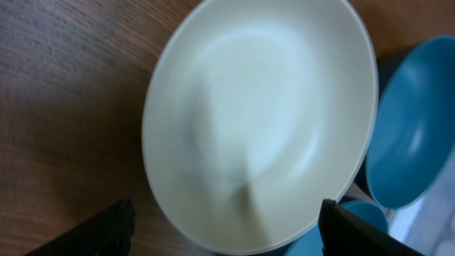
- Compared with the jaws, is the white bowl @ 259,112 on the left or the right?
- Right.
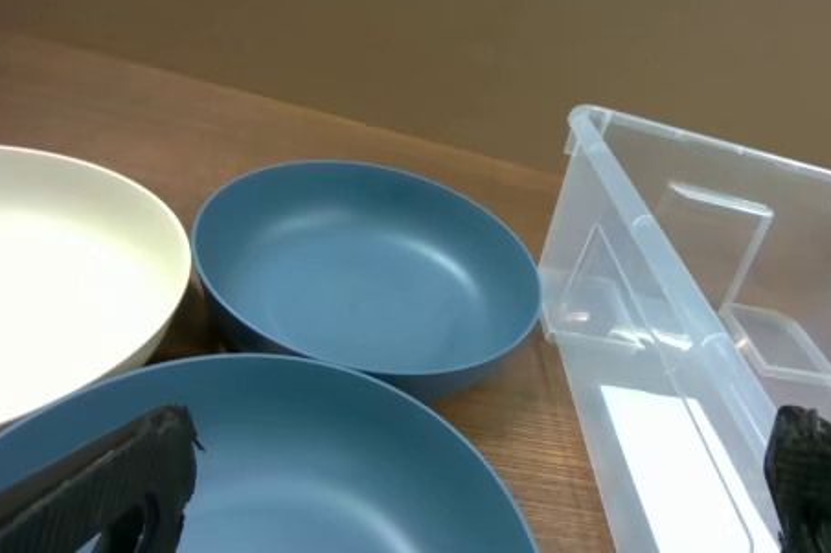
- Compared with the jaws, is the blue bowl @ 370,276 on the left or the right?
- Left.
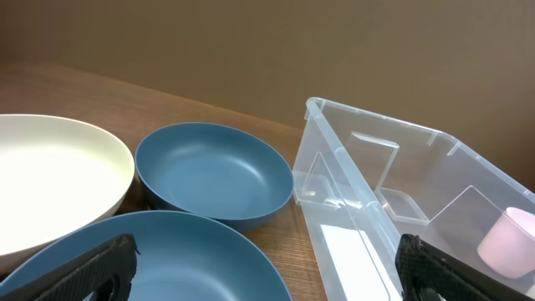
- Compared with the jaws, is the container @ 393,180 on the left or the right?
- Right.
